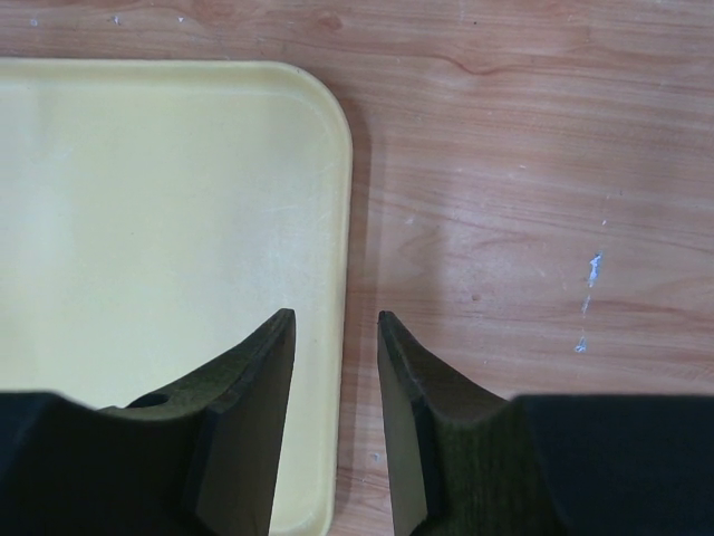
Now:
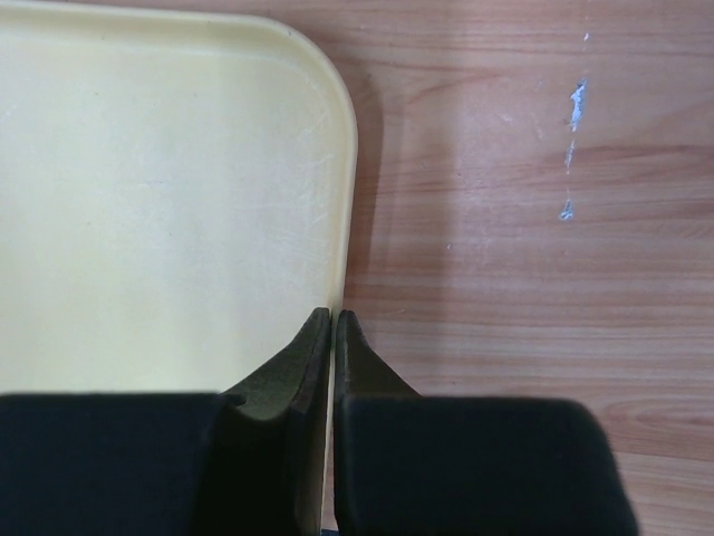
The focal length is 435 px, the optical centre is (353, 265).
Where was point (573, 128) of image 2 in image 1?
[590, 285]
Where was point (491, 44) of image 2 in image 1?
[533, 217]
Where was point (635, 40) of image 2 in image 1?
[639, 230]
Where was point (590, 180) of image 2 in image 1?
[600, 324]
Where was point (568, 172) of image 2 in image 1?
[584, 317]
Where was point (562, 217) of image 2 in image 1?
[577, 349]
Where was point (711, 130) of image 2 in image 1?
[692, 299]
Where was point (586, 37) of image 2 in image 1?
[604, 222]
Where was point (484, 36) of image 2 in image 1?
[529, 211]
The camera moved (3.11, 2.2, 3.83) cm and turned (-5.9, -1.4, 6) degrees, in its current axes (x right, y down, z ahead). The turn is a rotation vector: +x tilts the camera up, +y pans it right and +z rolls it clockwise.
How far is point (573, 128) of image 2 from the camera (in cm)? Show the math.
In image 1: (590, 285)
Lens distortion: small
Corrected for the turn = (590, 285) rotated by (5.9, 1.4, -6) degrees = (603, 214)
Disparity in y = 214 - 128 = 86 px
Pixels from centre = 214 - 265 = -51 px
Depth = (focal length · move down - pixels from centre · move ahead) / disparity = (435 · 2.2 - (-51) · 3.83) / 86 = (957 - (-195.33)) / 86 = 1152.33 / 86 = 13.4 cm
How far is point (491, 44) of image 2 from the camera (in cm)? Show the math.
In image 1: (533, 217)
Lens distortion: small
Corrected for the turn = (533, 217) rotated by (5.9, 1.4, -6) degrees = (541, 150)
Disparity in y = 150 - 44 = 106 px
Pixels from centre = 150 - 265 = -115 px
Depth = (focal length · move down - pixels from centre · move ahead) / disparity = (435 · 2.2 - (-115) · 3.83) / 106 = (957 - (-440.45)) / 106 = 1397.45 / 106 = 13.2 cm
